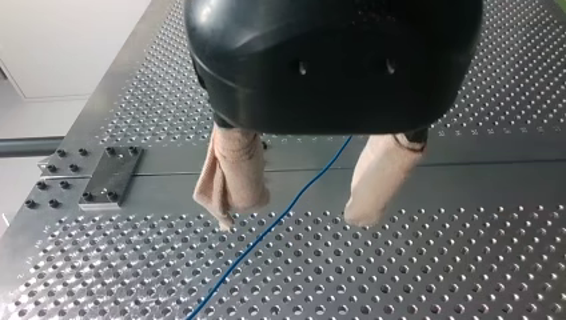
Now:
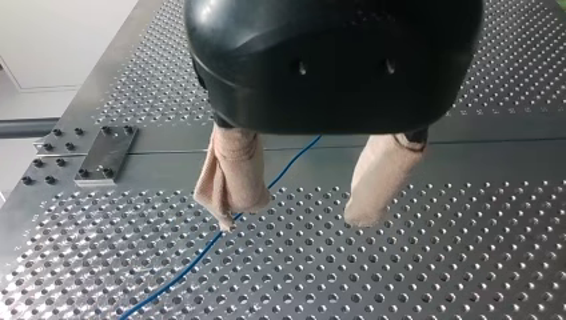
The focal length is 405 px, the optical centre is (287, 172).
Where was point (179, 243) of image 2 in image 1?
[185, 271]
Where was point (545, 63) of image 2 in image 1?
[556, 79]
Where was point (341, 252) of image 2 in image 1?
[351, 282]
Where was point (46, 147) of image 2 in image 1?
[49, 168]
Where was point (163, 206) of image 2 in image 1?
[168, 231]
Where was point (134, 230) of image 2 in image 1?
[139, 257]
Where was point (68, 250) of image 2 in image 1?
[72, 278]
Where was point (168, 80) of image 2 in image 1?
[173, 98]
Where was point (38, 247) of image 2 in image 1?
[41, 275]
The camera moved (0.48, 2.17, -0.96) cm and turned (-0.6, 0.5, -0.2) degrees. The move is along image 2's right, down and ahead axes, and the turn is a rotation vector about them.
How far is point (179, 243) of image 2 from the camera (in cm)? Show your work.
In image 1: (185, 271)
Lens distortion: small
With the camera's turn undone = (185, 271) rotated by (0.6, -0.5, 0.2) degrees = (181, 266)
Parallax in y = 266 - 243 = 23 px
Pixels from centre = 266 - 172 = 94 px
Depth = (focal length * move down - pixels from centre * move ahead) / parallax = (405 * 2.17 - 94 * (-0.96)) / 23 = (878.85 - (-90.24)) / 23 = 969.09 / 23 = 42.1 cm
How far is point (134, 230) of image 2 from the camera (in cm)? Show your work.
In image 1: (139, 257)
Lens distortion: small
With the camera's turn undone = (139, 257) rotated by (0.6, -0.5, 0.2) degrees = (135, 252)
Parallax in y = 252 - 230 = 22 px
Pixels from centre = 252 - 172 = 80 px
Depth = (focal length * move down - pixels from centre * move ahead) / parallax = (405 * 2.17 - 80 * (-0.96)) / 22 = (878.85 - (-76.8)) / 22 = 955.65 / 22 = 43.4 cm
